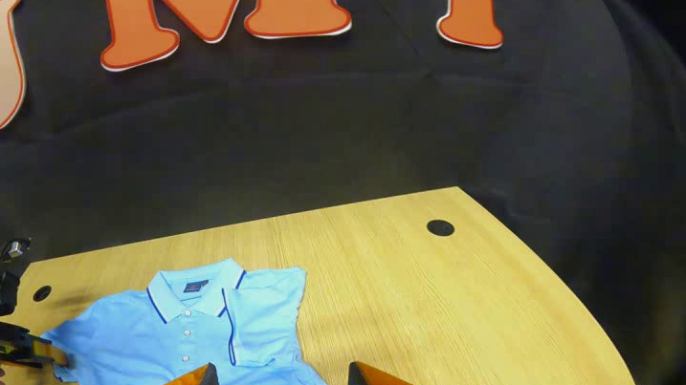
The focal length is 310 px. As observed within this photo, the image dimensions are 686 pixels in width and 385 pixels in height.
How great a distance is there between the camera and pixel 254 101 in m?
0.432

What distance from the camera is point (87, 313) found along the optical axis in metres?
0.326

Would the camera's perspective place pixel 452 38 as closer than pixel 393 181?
Yes

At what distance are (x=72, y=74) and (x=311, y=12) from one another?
1.179 feet

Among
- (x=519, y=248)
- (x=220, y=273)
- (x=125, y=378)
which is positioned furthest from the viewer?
(x=519, y=248)

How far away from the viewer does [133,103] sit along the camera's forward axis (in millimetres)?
361

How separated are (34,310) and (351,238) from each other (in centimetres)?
65.1

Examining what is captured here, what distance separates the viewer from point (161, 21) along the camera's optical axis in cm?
29.8

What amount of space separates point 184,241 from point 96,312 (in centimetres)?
24.1

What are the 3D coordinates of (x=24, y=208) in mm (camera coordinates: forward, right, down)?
(359, -618, 1)

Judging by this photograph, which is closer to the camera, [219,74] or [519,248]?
[219,74]

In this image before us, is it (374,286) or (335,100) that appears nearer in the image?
(374,286)

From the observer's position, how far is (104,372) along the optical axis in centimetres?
23.9

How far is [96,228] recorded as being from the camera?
18.44 inches

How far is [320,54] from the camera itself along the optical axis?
412 mm

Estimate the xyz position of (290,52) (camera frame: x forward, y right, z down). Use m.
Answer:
(0.396, -0.062, -0.232)

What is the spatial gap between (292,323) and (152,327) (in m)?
0.204

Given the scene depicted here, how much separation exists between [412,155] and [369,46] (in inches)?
10.05

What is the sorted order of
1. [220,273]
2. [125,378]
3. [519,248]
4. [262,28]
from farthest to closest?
[519,248], [220,273], [262,28], [125,378]

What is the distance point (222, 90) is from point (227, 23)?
11.7cm

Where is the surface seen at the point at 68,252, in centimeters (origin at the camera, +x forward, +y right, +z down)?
(46.8, -60.5, 12.9)

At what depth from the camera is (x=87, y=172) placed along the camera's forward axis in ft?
1.298

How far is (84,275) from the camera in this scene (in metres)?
0.425
